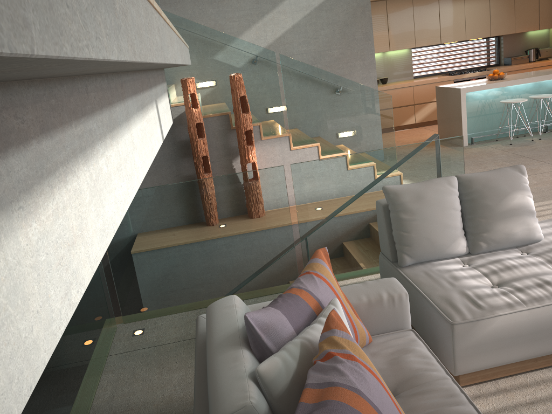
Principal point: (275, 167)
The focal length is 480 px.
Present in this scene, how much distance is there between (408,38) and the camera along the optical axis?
9.19 meters

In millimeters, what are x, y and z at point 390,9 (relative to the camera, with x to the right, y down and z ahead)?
(2171, -2976, 9027)

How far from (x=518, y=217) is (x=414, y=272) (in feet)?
2.45

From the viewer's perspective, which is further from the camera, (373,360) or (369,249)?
(369,249)

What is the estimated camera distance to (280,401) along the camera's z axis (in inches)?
59.4

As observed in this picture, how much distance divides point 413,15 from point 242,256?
723cm

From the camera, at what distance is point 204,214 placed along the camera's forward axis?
11.2 ft

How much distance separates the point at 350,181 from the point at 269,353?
1986mm

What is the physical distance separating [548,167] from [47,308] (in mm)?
6074

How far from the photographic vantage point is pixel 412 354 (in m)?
2.07

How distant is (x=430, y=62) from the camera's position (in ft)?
32.5

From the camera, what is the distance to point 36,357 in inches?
36.8

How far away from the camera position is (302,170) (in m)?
3.45

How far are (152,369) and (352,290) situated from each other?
1.41m

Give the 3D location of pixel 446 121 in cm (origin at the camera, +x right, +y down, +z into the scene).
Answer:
(277, -75, 777)

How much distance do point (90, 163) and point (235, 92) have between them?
3.62 m

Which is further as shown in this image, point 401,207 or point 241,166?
point 241,166

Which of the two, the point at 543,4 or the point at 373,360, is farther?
the point at 543,4

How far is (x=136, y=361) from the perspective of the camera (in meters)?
3.01

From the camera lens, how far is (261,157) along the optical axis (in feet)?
18.0

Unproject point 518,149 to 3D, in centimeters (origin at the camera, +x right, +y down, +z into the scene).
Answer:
(344, -25, 675)

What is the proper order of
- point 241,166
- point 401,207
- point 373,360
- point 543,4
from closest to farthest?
point 373,360
point 401,207
point 241,166
point 543,4

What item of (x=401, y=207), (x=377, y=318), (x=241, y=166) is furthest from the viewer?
(x=241, y=166)
